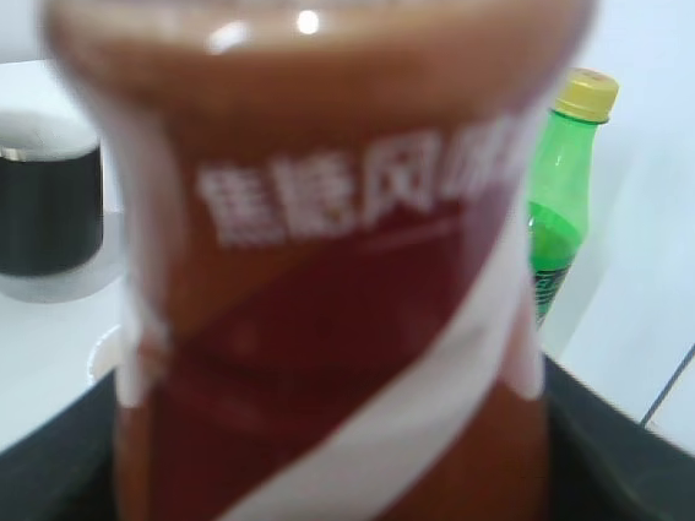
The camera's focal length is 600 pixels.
Quick one: depth of the spot at (56, 513) (millimeters)? 65 mm
What's the camera's distance to the spot at (10, 460) (millimeters)? 75 mm
Figure out whether the spot at (76, 457) or the spot at (544, 372) is nearer the camera. the spot at (76, 457)
